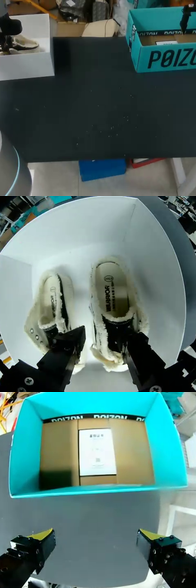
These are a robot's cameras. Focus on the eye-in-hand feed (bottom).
<question>Give me the width of the white label @ column 96, row 453, please. Use cm.</question>
<answer>11.4 cm.</answer>
